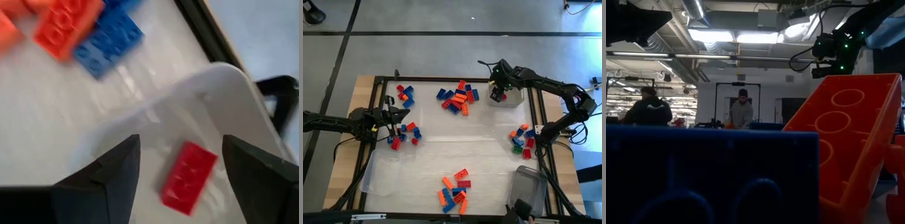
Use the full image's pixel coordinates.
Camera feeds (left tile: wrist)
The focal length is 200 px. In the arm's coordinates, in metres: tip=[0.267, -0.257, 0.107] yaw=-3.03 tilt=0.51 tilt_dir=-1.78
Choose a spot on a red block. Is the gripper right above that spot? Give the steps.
Red block: pixel (189, 177)
Going straight down, the gripper lands at: (152, 140)
Gap right in the image ≈ 0.035 m
Gap up in the image ≈ -0.036 m
Image right, in the arm's axes = (cos(yaw), sin(yaw)) = (cos(-3.03), sin(-3.03)) = (-0.994, -0.111)
Image up, in the arm's axes = (-sin(yaw), cos(yaw)) = (0.111, -0.994)
Move = gap right · image right + gap up · image up = 0.035 · (-0.994, -0.111) + (-0.036) · (0.111, -0.994) = (-0.039, 0.032) m
New position = tip + move = (0.267, -0.257) + (-0.039, 0.032) = (0.228, -0.225) m
Distance to move = √((-0.039)² + 0.032²) = 0.050 m
Lined up (within 0.02 m)? 0.050 ≥ 0.02, so no
